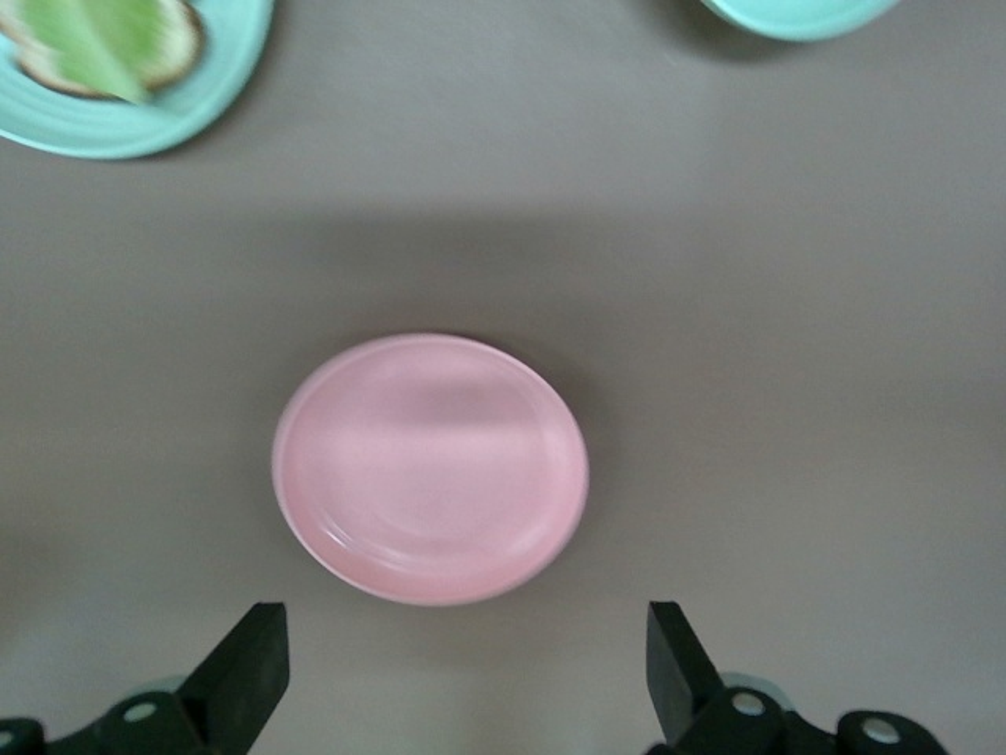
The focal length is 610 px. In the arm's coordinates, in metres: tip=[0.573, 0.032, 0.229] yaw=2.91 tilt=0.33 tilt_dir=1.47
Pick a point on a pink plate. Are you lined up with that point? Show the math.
Pink plate: at (431, 460)
Going straight down, the gripper lands at: (471, 345)
Offset right in the image ≈ -0.031 m
Offset up in the image ≈ -0.086 m
Image right, in the arm's axes = (cos(yaw), sin(yaw)) = (cos(2.91), sin(2.91)) = (-0.973, 0.230)
Image up, in the arm's axes = (-sin(yaw), cos(yaw)) = (-0.230, -0.973)
Move = offset right × image right + offset up × image up = -0.031 × (-0.973, 0.230) + (-0.086) × (-0.230, -0.973) = (0.050, 0.077) m
Goal = tip + move = (0.573, 0.032) + (0.050, 0.077) = (0.623, 0.109) m
Distance to move = √(0.050² + 0.077²) = 0.092 m
Lined up (within 0.02 m)? 0.092 ≥ 0.02, so no
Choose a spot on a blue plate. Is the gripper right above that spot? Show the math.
Blue plate: at (43, 118)
Going straight down, the gripper lands at: (471, 345)
Offset right in the image ≈ -0.212 m
Offset up in the image ≈ 0.127 m
Image right, in the arm's axes = (cos(yaw), sin(yaw)) = (cos(2.91), sin(2.91)) = (-0.973, 0.230)
Image up, in the arm's axes = (-sin(yaw), cos(yaw)) = (-0.230, -0.973)
Move = offset right × image right + offset up × image up = -0.212 × (-0.973, 0.230) + 0.127 × (-0.230, -0.973) = (0.177, -0.172) m
Goal = tip + move = (0.573, 0.032) + (0.177, -0.172) = (0.750, -0.140) m
Distance to move = √(0.177² + (-0.172)²) = 0.247 m
Lined up (within 0.02 m)? 0.247 ≥ 0.02, so no
